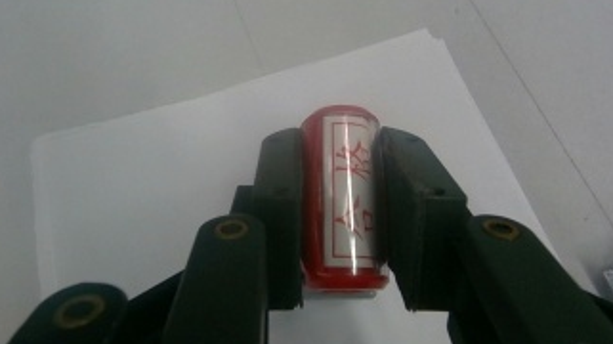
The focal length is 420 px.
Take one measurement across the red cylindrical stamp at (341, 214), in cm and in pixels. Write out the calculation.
True size ≈ 4.6 cm
Edge pixels: (336, 105), (346, 291)
Size in pixels = √((346 - 336)² + (291 - 105)²) = 186 px
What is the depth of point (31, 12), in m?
0.160
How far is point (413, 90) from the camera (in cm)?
15.0
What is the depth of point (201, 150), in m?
0.140
